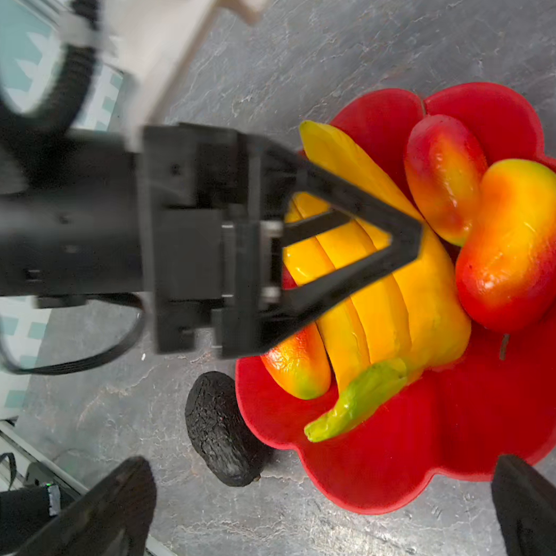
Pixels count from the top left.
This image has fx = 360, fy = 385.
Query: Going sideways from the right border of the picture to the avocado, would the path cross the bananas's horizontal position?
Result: yes
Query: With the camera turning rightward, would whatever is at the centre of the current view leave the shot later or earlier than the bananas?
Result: earlier
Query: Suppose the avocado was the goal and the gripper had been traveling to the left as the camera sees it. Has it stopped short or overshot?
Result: stopped short
